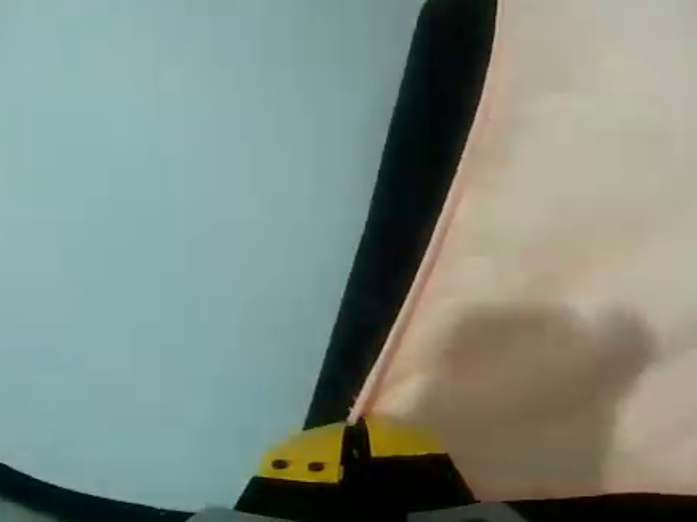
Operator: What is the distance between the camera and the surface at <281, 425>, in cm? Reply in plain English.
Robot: The camera is separated from the surface at <281, 425> by 58.6 cm.
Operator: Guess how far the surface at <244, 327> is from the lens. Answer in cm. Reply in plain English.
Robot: Along the camera's viewing axis, the surface at <244, 327> is 53.8 cm out.
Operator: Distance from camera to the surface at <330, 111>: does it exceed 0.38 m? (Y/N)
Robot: Y
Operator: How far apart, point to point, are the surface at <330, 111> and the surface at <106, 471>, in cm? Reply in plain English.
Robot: Taking depth into account, the surface at <330, 111> and the surface at <106, 471> are 78.7 cm apart.
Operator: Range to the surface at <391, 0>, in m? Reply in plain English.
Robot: The camera sees the surface at <391, 0> at a depth of 0.606 m.
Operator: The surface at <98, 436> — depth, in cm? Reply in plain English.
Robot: Seen from the camera, the surface at <98, 436> lies at a depth of 40.9 cm.
